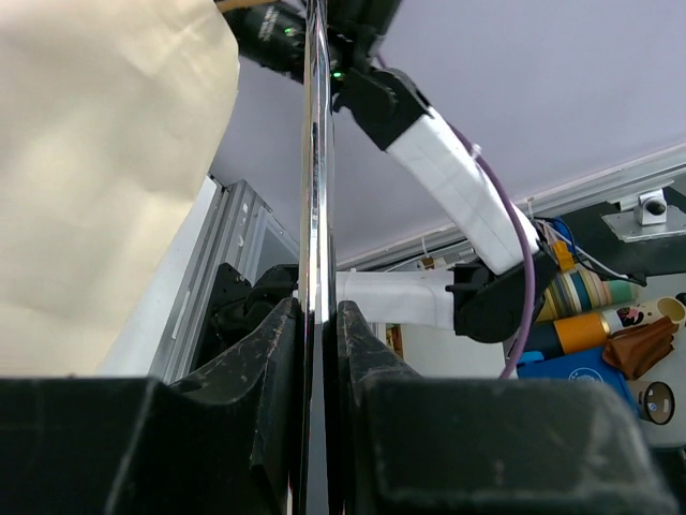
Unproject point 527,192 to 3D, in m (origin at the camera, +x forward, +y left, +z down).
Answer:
(0.779, -0.359, -0.128)

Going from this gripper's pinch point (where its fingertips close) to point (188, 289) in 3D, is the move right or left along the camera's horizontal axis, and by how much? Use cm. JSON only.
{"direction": "left", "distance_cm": 19.8}

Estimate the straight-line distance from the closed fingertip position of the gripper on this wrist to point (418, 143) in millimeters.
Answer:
296

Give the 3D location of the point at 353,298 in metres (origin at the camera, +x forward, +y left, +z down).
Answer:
(0.513, -0.022, 0.045)

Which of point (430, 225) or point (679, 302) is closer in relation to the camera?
point (430, 225)

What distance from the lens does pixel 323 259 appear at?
0.131 metres

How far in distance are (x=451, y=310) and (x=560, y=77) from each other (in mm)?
413

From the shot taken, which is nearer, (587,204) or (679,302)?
(587,204)

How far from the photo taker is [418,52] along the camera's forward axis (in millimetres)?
598

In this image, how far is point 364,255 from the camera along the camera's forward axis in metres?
0.900

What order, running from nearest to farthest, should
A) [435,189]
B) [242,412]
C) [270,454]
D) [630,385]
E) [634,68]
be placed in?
[242,412] → [270,454] → [435,189] → [634,68] → [630,385]

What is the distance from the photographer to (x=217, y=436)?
0.161 feet

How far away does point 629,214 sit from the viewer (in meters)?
0.756

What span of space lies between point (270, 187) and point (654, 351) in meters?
2.176

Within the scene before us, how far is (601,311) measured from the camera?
2357mm

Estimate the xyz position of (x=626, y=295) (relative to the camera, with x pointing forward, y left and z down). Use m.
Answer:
(2.355, -1.649, 0.192)

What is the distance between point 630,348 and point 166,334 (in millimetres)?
2290

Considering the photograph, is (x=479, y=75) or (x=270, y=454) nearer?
(x=270, y=454)

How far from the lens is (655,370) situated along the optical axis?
205.1cm

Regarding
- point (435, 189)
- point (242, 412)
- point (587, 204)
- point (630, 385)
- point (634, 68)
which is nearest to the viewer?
point (242, 412)

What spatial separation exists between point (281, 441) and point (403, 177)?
0.706 meters

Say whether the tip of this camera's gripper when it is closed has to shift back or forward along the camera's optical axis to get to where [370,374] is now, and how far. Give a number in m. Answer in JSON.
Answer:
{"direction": "back", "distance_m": 0.068}

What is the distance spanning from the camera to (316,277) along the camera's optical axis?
0.421 feet

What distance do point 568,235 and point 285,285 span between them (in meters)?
0.527

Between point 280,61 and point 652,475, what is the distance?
41.1cm

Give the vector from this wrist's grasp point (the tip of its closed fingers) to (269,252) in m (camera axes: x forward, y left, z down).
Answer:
(0.641, 0.117, -0.033)

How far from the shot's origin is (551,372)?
2222 mm
